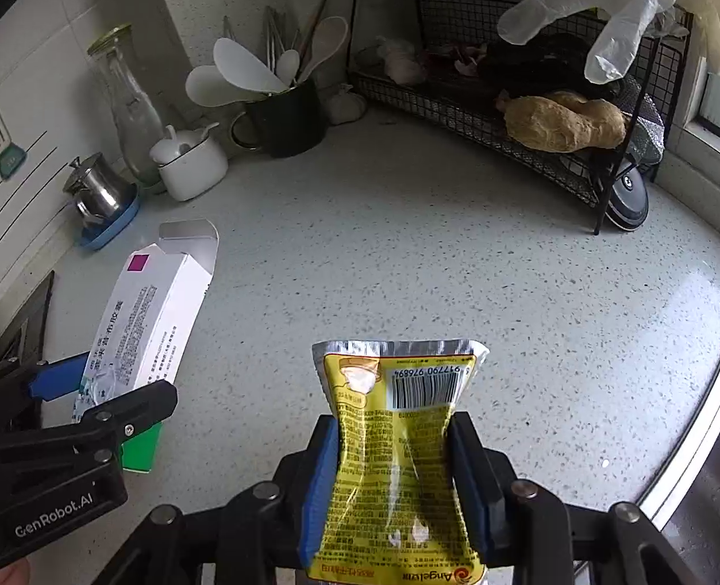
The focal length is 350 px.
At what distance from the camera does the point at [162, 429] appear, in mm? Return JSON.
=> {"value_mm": 259}
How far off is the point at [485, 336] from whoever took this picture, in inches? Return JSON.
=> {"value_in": 9.5}
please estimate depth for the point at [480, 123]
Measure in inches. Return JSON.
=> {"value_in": 13.4}
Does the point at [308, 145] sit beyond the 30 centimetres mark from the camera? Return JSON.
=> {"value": true}
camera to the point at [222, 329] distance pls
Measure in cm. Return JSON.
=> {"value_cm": 30.6}
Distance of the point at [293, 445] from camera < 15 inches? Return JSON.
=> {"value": true}
